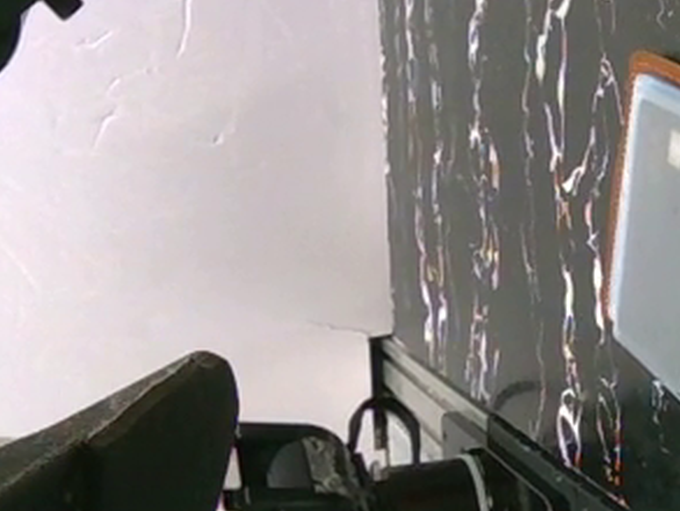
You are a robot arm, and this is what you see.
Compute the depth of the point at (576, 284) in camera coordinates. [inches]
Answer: About 16.7 inches.
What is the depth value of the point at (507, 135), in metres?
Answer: 0.503 metres, roughly.
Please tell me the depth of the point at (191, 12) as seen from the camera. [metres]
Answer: 0.799 metres.
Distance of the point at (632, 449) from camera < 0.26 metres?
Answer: Nope.
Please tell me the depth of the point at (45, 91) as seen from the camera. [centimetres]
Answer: 79.2 centimetres.
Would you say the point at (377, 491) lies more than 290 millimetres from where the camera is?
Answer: Yep.
